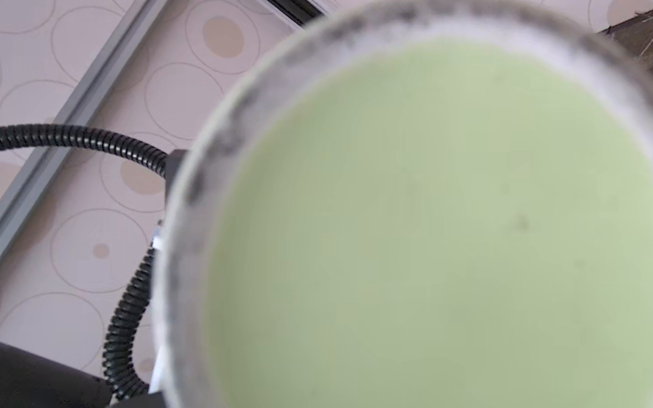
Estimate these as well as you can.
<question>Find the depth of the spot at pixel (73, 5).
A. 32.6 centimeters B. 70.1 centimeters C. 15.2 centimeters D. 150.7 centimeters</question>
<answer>B</answer>
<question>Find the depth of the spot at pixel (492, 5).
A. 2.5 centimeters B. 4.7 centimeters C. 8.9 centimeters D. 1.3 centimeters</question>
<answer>B</answer>
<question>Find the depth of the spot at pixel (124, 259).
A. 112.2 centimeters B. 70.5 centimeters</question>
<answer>B</answer>
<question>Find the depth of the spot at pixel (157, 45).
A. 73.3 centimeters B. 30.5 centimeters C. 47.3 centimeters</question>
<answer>A</answer>
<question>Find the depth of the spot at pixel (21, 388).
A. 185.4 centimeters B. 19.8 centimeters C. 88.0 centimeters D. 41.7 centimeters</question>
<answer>B</answer>
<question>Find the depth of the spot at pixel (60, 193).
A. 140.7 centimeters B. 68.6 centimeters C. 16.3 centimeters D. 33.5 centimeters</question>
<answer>B</answer>
